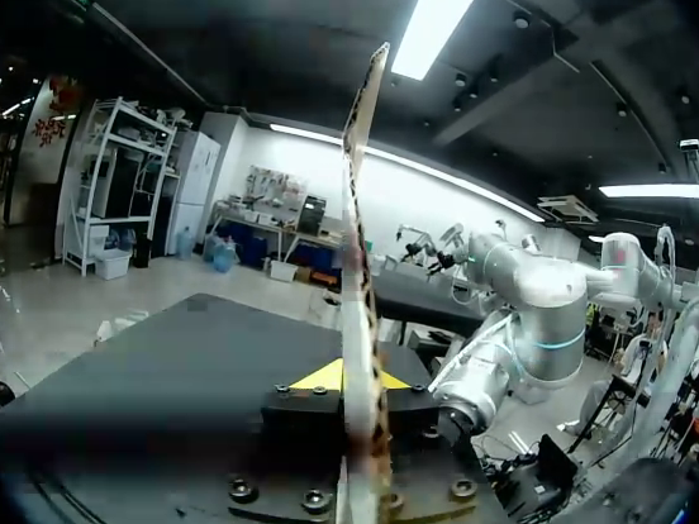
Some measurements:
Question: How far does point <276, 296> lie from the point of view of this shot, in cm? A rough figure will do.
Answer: 326

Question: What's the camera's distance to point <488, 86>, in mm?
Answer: 2267

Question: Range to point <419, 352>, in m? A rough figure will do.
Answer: 2.12

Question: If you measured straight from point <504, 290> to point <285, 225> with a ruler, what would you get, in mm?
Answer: 4349

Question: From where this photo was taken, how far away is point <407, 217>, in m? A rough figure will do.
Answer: 4.91

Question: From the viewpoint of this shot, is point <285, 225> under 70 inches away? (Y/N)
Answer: N

